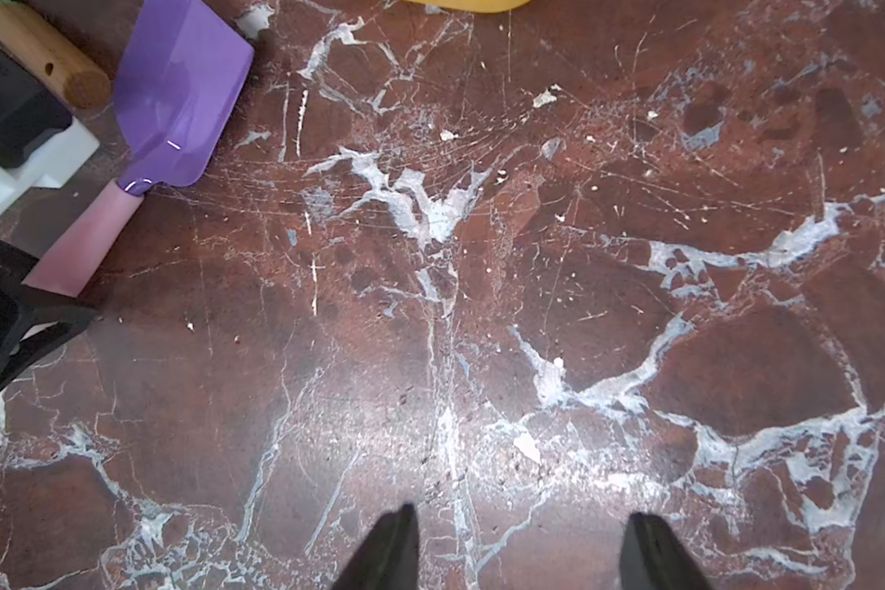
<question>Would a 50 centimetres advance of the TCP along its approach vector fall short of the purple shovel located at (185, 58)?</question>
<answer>nope</answer>
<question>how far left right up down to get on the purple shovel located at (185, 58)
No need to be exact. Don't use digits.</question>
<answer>seventeen centimetres to the left, three centimetres up</answer>
